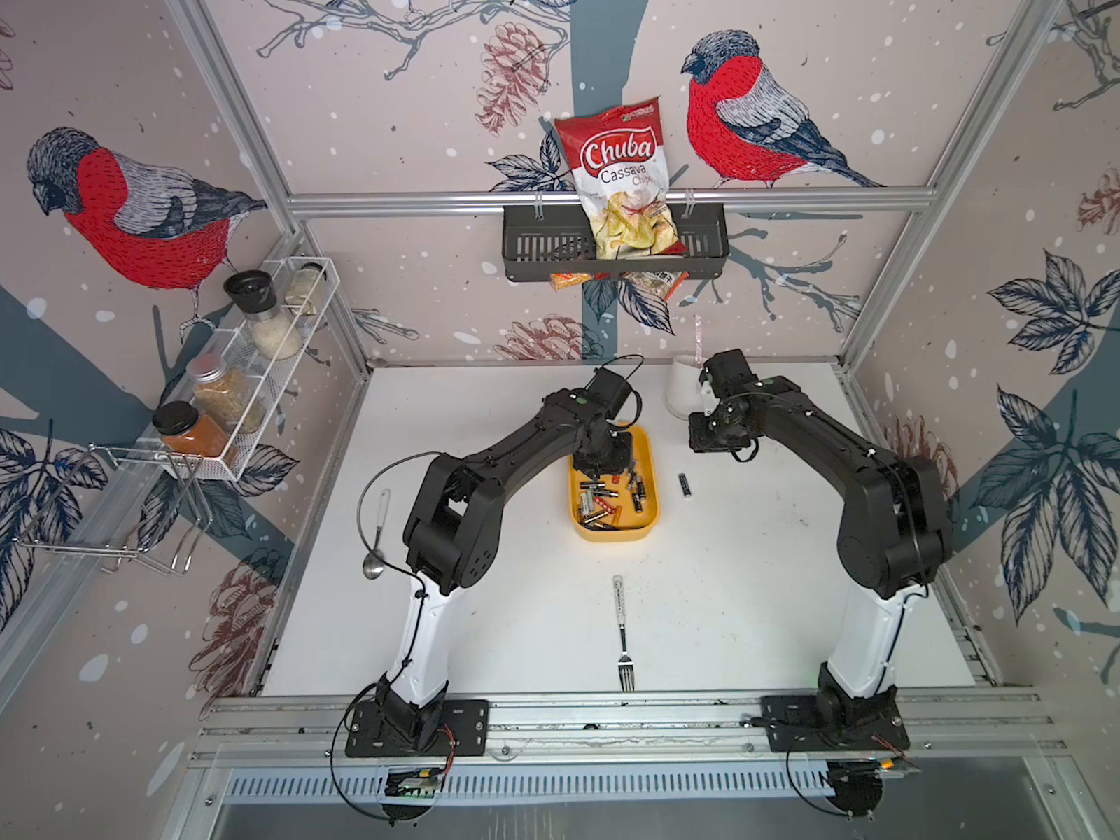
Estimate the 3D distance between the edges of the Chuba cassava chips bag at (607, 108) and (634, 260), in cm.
24.7
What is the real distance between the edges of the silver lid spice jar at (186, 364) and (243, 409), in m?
0.083
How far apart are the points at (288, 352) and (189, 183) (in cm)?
27.4
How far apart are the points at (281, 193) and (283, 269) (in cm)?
14.0
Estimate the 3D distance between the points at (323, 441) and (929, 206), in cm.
132.4
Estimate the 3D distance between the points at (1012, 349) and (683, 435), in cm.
56.7
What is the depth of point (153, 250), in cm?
69.5
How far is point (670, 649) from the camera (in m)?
0.825
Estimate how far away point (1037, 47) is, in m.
0.753
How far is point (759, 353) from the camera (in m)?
1.270
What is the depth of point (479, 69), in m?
0.815
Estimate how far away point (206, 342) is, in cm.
76.3
